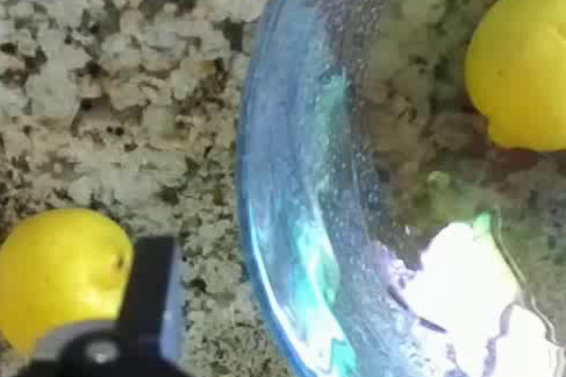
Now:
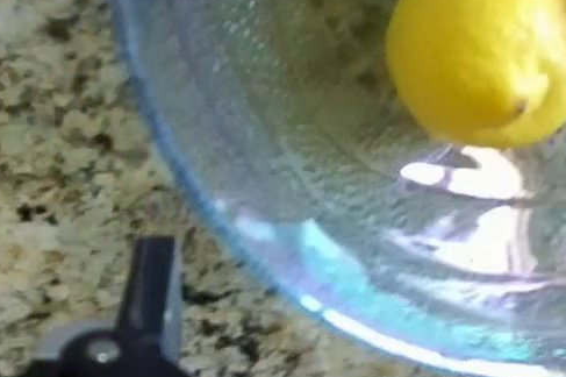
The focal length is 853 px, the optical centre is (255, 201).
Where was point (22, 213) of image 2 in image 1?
hidden
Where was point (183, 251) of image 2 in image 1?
out of view
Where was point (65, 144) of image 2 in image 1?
hidden
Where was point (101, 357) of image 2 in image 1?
on the gripper
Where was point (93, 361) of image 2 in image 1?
on the gripper
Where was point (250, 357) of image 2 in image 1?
out of view
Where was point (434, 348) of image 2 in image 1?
out of view
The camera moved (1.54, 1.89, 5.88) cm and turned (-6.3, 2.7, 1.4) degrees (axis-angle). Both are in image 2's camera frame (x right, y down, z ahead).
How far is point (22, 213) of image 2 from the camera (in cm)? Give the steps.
In image 1: hidden, so can't triangulate
Depth ≈ 34.1 cm
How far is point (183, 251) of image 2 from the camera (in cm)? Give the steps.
In image 1: out of view, so can't triangulate
Depth ≈ 35.8 cm
